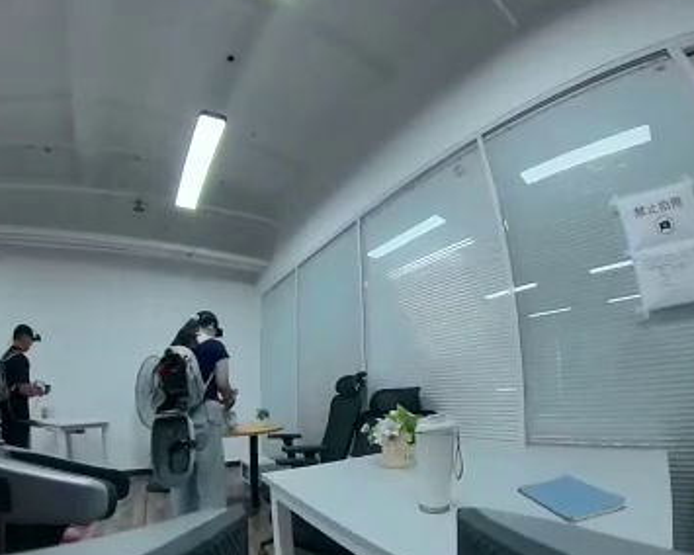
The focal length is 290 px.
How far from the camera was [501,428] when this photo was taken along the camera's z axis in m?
0.903

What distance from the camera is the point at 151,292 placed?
3171mm

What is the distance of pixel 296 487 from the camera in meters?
0.567

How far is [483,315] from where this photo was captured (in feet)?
3.613

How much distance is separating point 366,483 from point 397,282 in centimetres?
107.4

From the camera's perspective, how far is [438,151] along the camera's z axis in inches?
58.74

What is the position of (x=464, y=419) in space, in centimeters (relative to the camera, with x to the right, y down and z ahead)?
(47.6, 54.1, 103.7)

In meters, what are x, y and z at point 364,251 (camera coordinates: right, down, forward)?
(0.105, -0.160, 1.825)

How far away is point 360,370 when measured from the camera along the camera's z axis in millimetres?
1611

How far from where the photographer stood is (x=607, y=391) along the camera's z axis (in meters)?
0.675

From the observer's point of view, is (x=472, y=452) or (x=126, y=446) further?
(x=126, y=446)

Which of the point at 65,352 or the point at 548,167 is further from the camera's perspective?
the point at 65,352

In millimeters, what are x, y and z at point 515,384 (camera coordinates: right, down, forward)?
(603, 348, 921)

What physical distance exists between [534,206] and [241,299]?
337.5 centimetres

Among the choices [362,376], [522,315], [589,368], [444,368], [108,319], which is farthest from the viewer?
[108,319]

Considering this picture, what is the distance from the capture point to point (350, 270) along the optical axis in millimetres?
1892

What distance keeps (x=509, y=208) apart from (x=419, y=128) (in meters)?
0.811

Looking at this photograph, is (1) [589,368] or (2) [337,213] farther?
(2) [337,213]

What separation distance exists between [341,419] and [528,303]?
1.055 meters

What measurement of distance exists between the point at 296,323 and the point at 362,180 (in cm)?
117.5

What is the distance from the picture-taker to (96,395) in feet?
7.966

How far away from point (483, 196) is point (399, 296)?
1.993 feet

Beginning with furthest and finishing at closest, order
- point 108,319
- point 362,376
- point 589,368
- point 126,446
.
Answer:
point 108,319 > point 126,446 > point 362,376 > point 589,368
